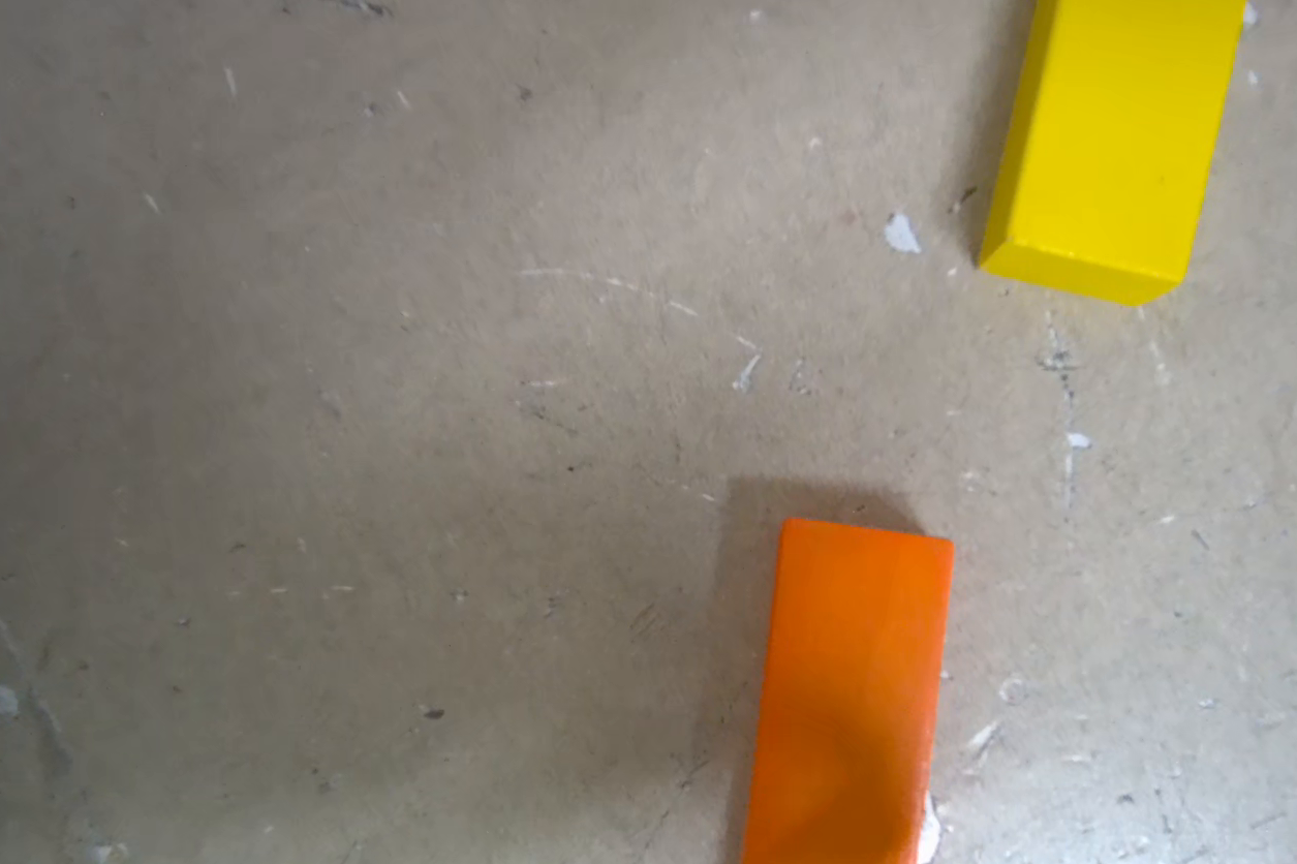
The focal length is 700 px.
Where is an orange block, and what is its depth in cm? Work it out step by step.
Position in the image: (862, 582)
Edges: (750, 800), (921, 821)
Size in pixels = √((921 − 750)² + (821 − 800)²) = 172 px
Physical size ≈ 2.9 cm
Distance from the camera = focal length × physical size ÷ size in pixels = 700 × 2.9 ÷ 172 = 11.8 cm
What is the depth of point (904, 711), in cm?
11.5
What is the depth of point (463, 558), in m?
0.132
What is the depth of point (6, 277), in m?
0.134
